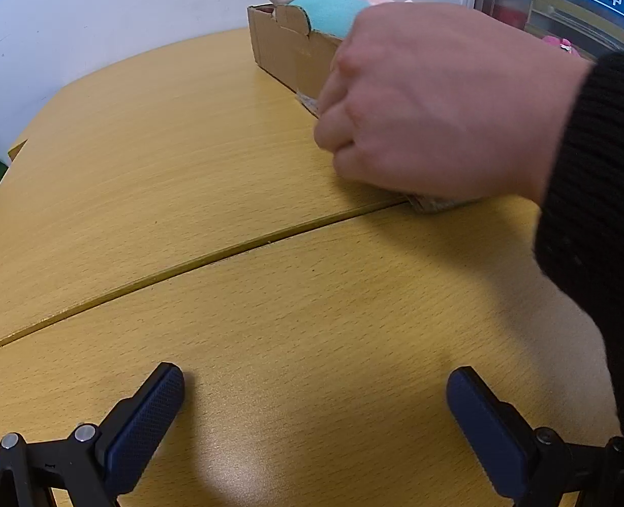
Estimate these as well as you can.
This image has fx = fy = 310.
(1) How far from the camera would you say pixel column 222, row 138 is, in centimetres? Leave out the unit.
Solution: 22.4
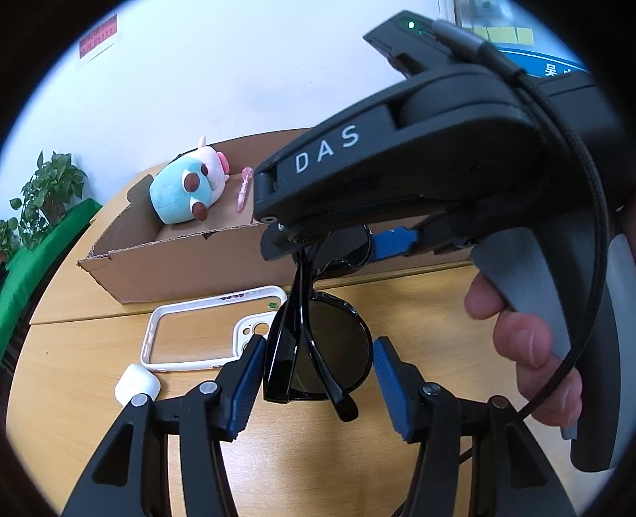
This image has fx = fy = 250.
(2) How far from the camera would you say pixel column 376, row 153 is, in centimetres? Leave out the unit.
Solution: 4.7
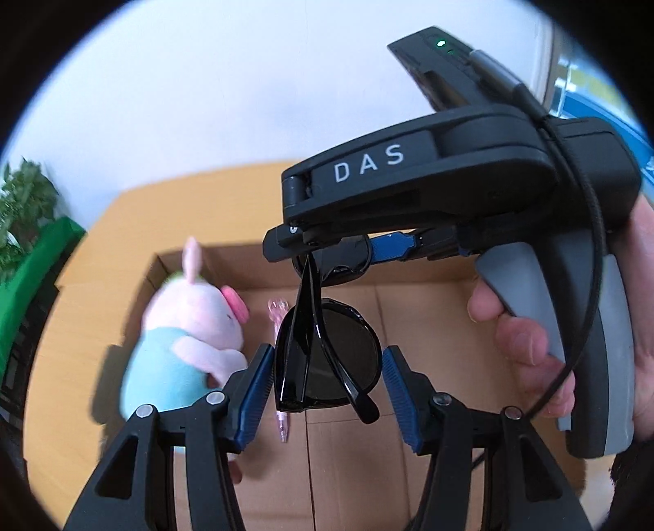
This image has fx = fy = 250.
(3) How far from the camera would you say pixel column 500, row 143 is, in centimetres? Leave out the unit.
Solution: 4.4
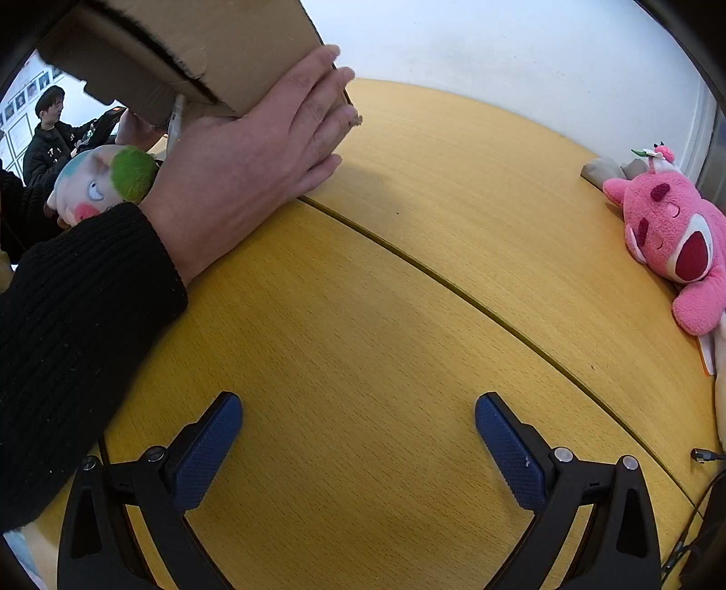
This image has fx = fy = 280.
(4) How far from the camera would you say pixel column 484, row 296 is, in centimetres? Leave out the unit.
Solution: 15.0
